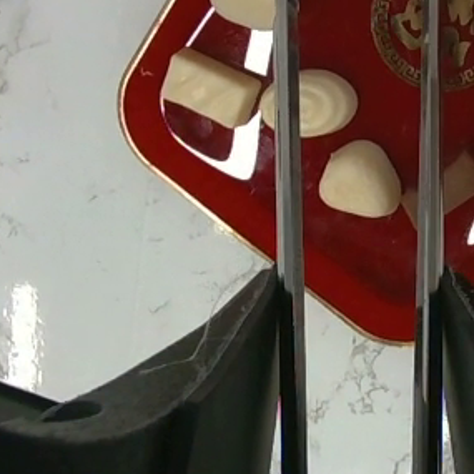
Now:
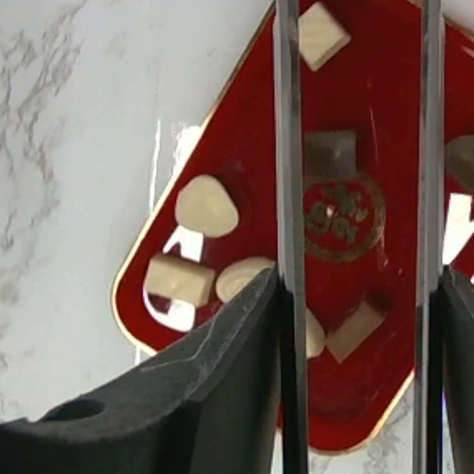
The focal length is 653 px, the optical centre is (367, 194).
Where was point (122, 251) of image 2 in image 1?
[137, 37]
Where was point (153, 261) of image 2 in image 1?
[176, 58]
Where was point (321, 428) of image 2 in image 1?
[379, 309]
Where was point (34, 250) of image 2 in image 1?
[25, 24]
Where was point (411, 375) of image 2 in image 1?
out of view
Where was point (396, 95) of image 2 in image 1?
out of view
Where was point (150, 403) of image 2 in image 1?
on the gripper
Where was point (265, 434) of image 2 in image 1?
on the gripper
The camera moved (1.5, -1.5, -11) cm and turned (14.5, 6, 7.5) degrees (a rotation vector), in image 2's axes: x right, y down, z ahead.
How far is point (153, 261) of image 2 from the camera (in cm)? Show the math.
Match in image 1: (176, 58)
Lens distortion: small
Corrected for the turn = (176, 58) rotated by (-14.5, -6, -7.5) degrees = (97, 254)
Shift in x = 97 - 153 = -56 px
Pixels from centre = 97 - 367 = -270 px
Depth = (focal length × move right - pixels from centre × move ahead) / shift = (653 × 1.5 - (-270) × (-11)) / (-56) = (979.5 - 2970) / (-56) = -1990.5 / (-56) = 35.5 cm
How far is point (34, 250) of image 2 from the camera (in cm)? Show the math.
Match in image 1: (25, 24)
Lens distortion: small
Corrected for the turn = (25, 24) rotated by (-14.5, -6, -7.5) degrees = (-67, 239)
Shift in x = -67 - 34 = -101 px
Pixels from centre = -67 - 367 = -434 px
Depth = (focal length × move right - pixels from centre × move ahead) / shift = (653 × 1.5 - (-434) × (-11)) / (-101) = (979.5 - 4774) / (-101) = -3794.5 / (-101) = 37.6 cm
